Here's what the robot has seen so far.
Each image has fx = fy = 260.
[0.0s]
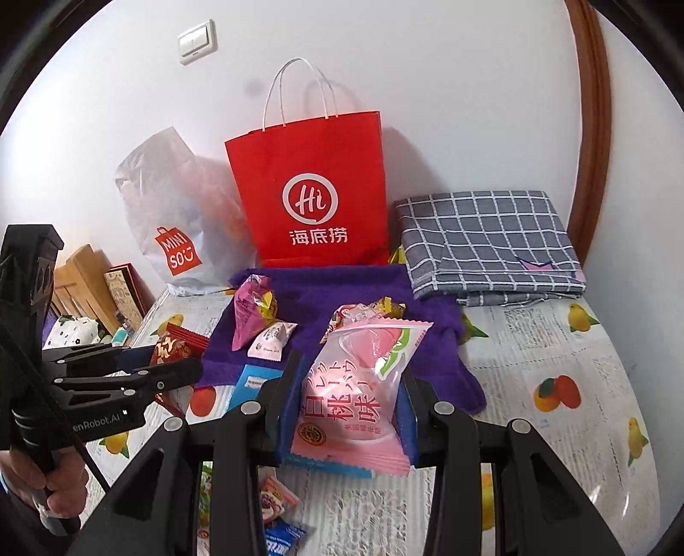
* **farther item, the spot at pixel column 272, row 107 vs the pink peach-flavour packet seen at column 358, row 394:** The spot at pixel column 272, row 107.
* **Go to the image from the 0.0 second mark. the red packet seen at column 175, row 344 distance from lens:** 15.7 centimetres.
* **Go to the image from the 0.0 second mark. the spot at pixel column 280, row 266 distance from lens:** 46.0 centimetres.
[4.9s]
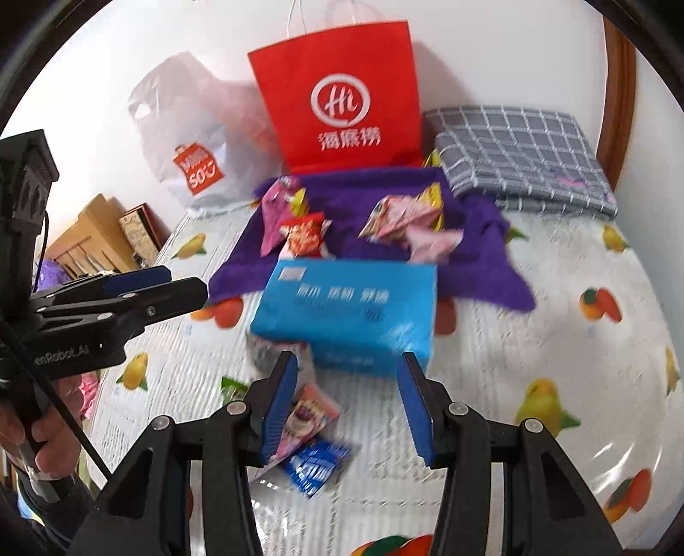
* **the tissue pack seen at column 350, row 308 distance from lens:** 20.8 centimetres.
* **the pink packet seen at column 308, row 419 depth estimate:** 19.2 centimetres.
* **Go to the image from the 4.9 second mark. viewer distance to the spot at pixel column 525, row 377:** 19.6 centimetres.
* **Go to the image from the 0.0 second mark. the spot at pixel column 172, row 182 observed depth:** 32.2 centimetres.
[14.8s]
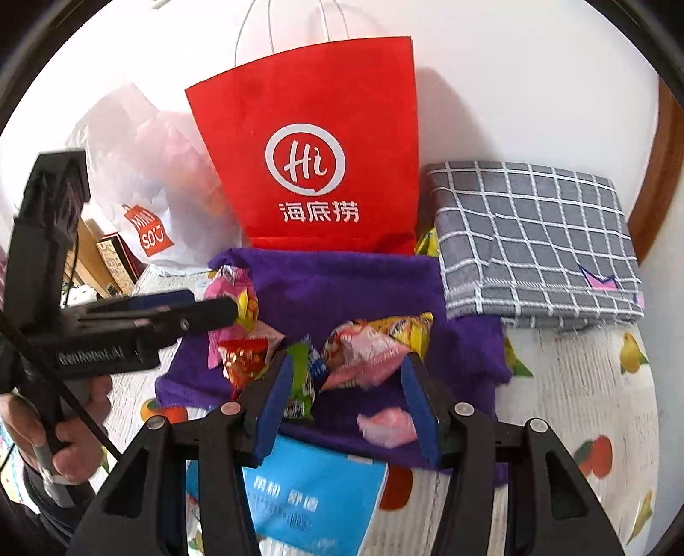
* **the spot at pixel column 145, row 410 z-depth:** 23.9 centimetres.
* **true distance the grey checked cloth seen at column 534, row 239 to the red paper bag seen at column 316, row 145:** 27.0 centimetres.
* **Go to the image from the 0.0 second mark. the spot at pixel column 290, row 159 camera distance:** 33.2 centimetres.
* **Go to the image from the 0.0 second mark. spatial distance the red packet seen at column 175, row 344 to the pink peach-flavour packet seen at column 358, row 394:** 14.2 centimetres.
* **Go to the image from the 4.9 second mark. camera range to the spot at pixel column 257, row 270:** 29.6 centimetres.
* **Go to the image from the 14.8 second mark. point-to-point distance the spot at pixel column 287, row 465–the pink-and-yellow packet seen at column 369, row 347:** 11.4 centimetres.
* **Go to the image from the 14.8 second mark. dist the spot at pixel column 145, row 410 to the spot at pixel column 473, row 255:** 43.2 centimetres.
